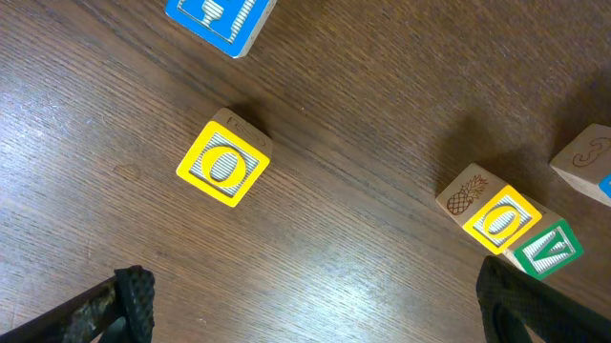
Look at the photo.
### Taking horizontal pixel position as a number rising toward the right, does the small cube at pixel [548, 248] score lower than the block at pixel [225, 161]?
no

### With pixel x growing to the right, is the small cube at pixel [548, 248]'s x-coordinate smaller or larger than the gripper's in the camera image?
larger

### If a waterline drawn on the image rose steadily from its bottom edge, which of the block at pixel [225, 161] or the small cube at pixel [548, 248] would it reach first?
the small cube

